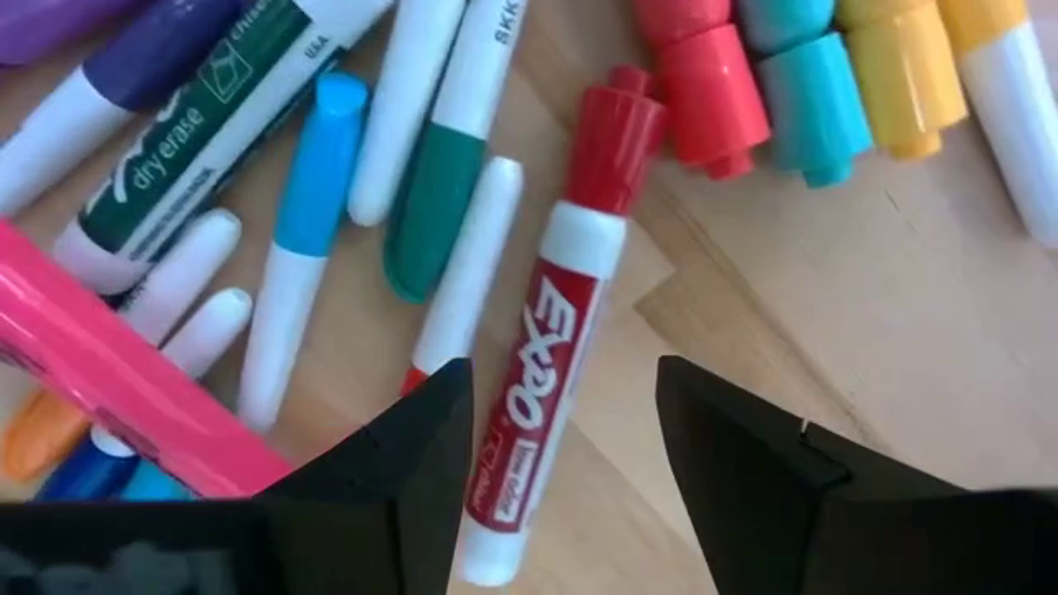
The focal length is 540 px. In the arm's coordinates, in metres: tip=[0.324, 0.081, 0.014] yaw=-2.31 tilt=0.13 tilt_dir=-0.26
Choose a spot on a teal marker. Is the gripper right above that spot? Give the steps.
Teal marker: pixel (442, 182)
Spot straight below the gripper: (578, 372)
Gap right in the picture ≈ -0.029 m
Gap up in the picture ≈ 0.039 m
Picture right, in the arm's axes = (cos(yaw), sin(yaw)) = (cos(-2.31), sin(-2.31)) = (-0.674, -0.739)
Picture up, in the arm's axes = (-sin(yaw), cos(yaw)) = (0.739, -0.674)
Move = gap right × picture right + gap up × picture up = -0.029 × (-0.674, -0.739) + 0.039 × (0.739, -0.674) = (0.048, -0.005) m
Goal = tip + move = (0.324, 0.081) + (0.048, -0.005) = (0.372, 0.076) m
Distance to move = √(0.048² + (-0.005)²) = 0.048 m
Lined up (within 0.02 m)? 0.048 ≥ 0.02, so no
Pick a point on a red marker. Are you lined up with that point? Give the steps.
Red marker: pixel (551, 337)
Spot straight below the gripper: (578, 372)
Gap right in the picture ≈ -0.005 m
Gap up in the picture ≈ 0.007 m
Picture right, in the arm's axes = (cos(yaw), sin(yaw)) = (cos(-2.31), sin(-2.31)) = (-0.674, -0.739)
Picture up, in the arm's axes = (-sin(yaw), cos(yaw)) = (0.739, -0.674)
Move = gap right × picture right + gap up × picture up = -0.005 × (-0.674, -0.739) + 0.007 × (0.739, -0.674) = (0.009, -0.001) m
Goal = tip + move = (0.324, 0.081) + (0.009, -0.001) = (0.333, 0.080) m
Distance to move = √(0.009² + (-0.001)²) = 0.009 m
Lined up (within 0.02 m)? 0.009 < 0.02, so yes
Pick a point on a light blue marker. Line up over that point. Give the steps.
Light blue marker: pixel (301, 248)
Spot straight below the gripper: (578, 372)
Gap right in the picture ≈ -0.060 m
Gap up in the picture ≈ 0.025 m
Picture right, in the arm's axes = (cos(yaw), sin(yaw)) = (cos(-2.31), sin(-2.31)) = (-0.674, -0.739)
Picture up, in the arm's axes = (-sin(yaw), cos(yaw)) = (0.739, -0.674)
Move = gap right × picture right + gap up × picture up = -0.060 × (-0.674, -0.739) + 0.025 × (0.739, -0.674) = (0.059, 0.027) m
Goal = tip + move = (0.324, 0.081) + (0.059, 0.027) = (0.383, 0.108) m
Distance to move = √(0.059² + 0.027²) = 0.065 m
Lined up to begin with (within 0.02 m)? 0.065 ≥ 0.02, so no
